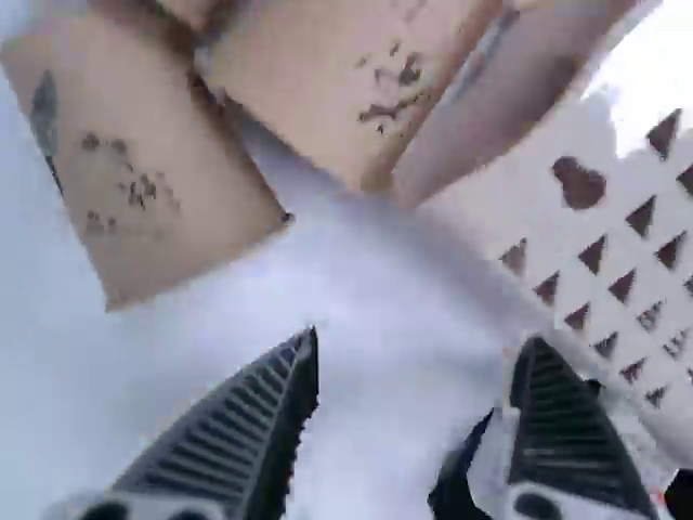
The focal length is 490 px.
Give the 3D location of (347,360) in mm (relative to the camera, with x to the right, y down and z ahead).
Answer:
(0, 48, 240)

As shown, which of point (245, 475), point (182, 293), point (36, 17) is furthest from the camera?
point (182, 293)

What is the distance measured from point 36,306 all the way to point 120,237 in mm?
116

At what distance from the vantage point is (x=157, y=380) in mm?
244

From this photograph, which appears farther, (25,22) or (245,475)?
(25,22)

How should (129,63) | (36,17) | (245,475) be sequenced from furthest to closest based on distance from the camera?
(36,17), (129,63), (245,475)

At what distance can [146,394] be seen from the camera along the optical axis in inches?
9.72

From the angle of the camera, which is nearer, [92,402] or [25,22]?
[25,22]

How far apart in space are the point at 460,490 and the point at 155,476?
0.227 meters

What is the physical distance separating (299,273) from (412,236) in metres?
0.053

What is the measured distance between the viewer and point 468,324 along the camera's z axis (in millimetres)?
233

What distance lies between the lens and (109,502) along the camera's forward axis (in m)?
0.074

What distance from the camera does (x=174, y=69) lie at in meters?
0.149

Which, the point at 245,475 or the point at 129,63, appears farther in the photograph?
the point at 129,63

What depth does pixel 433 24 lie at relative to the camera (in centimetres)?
13.8

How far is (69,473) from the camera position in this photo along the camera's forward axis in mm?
265

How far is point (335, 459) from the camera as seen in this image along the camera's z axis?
0.264m

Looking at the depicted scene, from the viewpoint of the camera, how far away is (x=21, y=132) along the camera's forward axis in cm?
19.9

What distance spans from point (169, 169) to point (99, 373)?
0.146 m

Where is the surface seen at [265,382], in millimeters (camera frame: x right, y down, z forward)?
(-17, 26, 105)

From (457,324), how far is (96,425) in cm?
19.1

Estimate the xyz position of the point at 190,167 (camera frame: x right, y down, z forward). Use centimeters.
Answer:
(-4.6, -2.8, 14.5)

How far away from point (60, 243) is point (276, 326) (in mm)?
102
